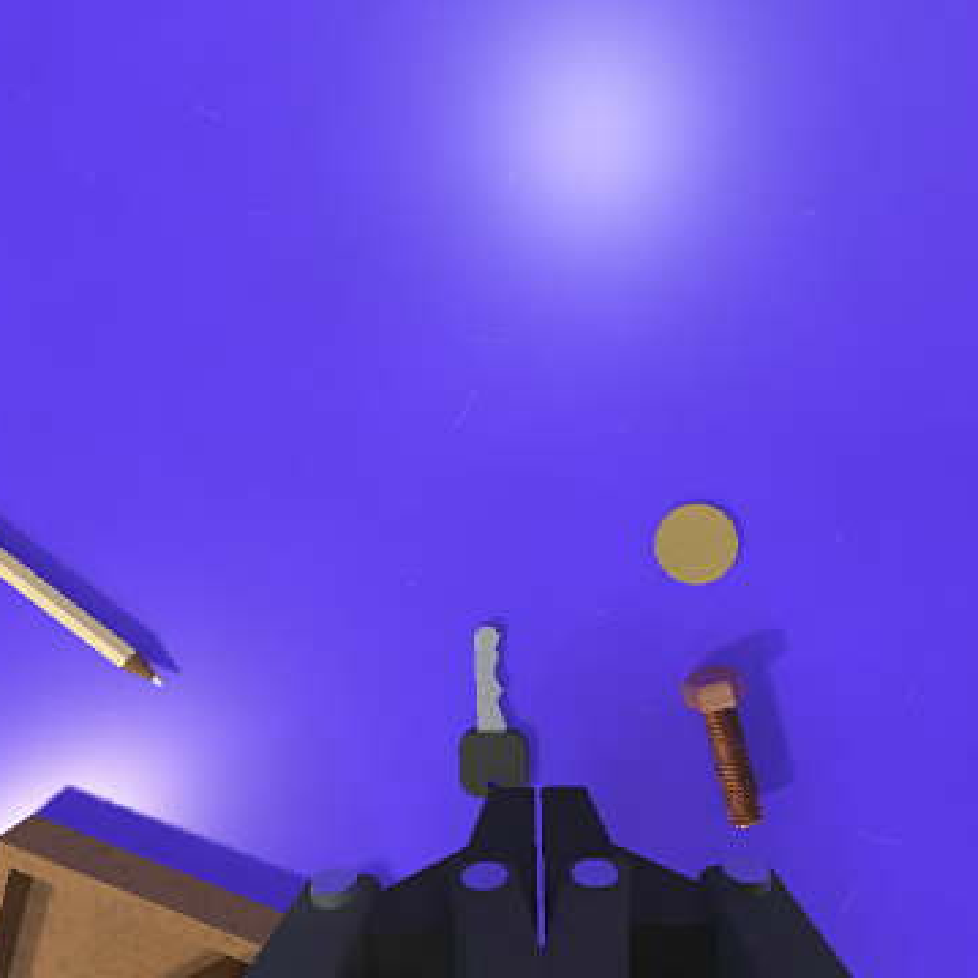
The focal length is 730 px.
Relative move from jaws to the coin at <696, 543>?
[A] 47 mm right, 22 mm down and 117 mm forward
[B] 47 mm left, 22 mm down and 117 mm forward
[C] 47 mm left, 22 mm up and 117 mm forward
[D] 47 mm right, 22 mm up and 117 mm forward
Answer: D
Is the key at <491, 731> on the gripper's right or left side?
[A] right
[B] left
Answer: B
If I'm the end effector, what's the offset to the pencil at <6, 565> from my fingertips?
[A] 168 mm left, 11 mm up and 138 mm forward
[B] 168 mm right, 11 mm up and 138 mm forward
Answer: A
